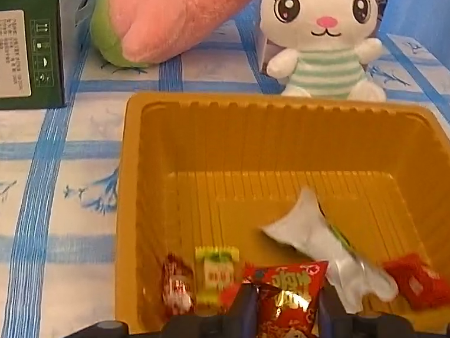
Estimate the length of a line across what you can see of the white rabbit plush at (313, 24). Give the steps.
Real size ≈ 12.0 cm
Edges: (260, 28), (376, 20)
Size in the image = √((376 − 260)² + (28 − 20)²) = 116 px
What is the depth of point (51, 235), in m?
0.299
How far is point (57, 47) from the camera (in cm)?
36.3
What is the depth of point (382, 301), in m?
0.285
